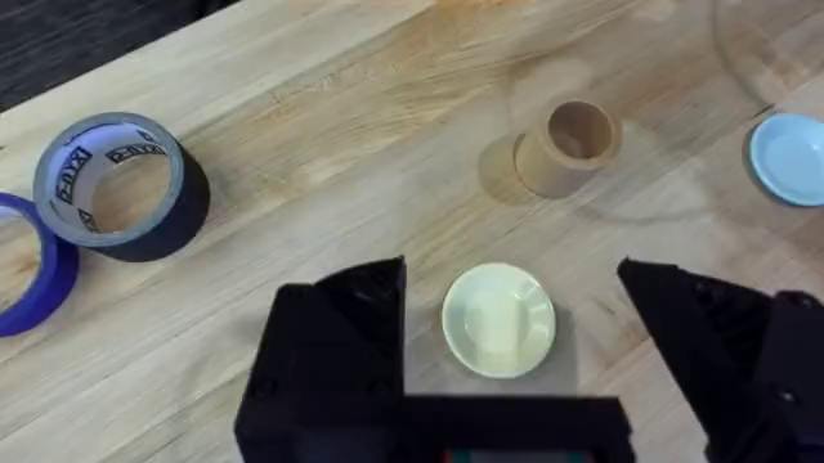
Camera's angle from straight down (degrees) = 16°
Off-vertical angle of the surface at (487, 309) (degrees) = 88°
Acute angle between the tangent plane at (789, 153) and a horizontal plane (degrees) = 1°
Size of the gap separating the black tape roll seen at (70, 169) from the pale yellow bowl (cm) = 18 cm
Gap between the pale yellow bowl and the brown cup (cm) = 6 cm
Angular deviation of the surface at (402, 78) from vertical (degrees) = 90°
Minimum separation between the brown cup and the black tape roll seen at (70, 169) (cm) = 23 cm
